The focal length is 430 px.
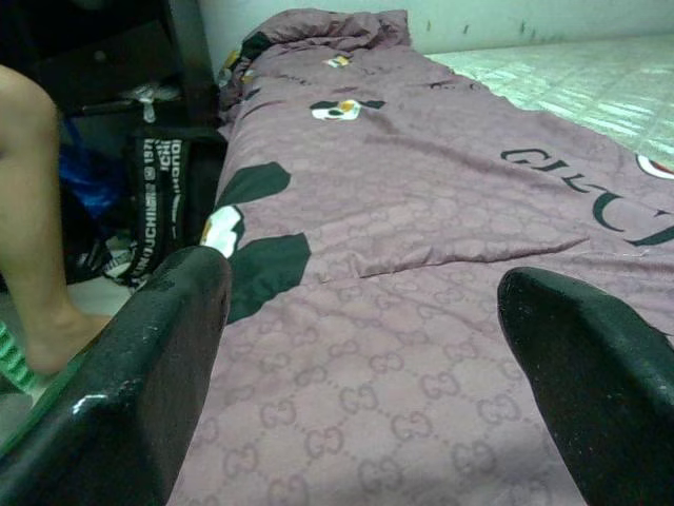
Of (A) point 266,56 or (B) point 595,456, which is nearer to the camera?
(B) point 595,456

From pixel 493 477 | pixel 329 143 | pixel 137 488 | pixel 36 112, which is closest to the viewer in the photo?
pixel 137 488

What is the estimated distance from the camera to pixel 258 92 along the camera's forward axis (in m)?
0.869

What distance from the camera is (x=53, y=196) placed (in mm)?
735

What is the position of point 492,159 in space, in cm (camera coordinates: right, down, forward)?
(15.5, -9.0, 42.3)

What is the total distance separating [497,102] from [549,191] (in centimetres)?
35.1

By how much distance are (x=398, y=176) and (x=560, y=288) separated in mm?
358

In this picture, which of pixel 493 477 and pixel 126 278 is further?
pixel 126 278

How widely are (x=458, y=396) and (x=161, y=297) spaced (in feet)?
0.479

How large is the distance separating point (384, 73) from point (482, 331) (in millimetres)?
831

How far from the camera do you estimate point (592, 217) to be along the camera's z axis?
0.333 m

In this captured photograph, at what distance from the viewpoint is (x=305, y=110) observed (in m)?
0.722

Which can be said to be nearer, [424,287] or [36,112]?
[424,287]

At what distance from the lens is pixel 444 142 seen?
0.477 meters

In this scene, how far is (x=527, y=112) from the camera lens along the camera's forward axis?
0.573m

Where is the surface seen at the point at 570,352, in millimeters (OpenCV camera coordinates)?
(41, 18, 75)

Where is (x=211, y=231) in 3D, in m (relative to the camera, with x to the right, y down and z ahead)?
(-0.121, -0.019, 0.415)

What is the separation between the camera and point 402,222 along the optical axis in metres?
0.337

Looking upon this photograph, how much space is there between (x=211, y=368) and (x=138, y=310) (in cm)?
2.9

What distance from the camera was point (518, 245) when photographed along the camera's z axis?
297 millimetres

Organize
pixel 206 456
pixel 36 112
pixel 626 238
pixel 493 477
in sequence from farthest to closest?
pixel 36 112
pixel 626 238
pixel 206 456
pixel 493 477

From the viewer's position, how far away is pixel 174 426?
0.225ft

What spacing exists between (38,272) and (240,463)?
0.735 m
